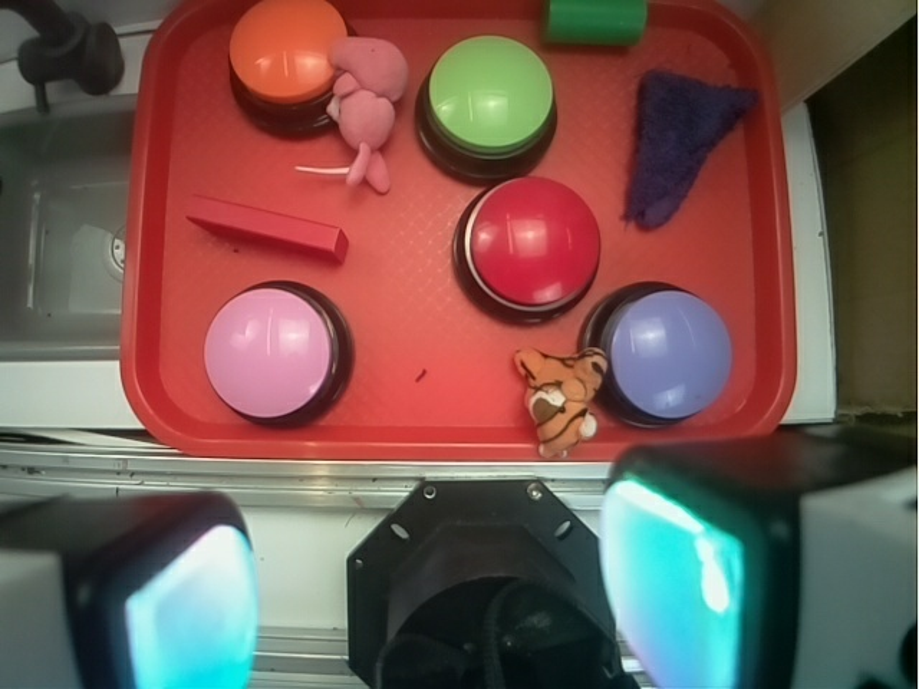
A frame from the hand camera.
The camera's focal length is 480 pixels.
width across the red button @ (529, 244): 79mm.
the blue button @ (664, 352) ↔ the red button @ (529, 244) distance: 99mm.
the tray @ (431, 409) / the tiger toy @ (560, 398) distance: 77mm.
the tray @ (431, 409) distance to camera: 290mm.
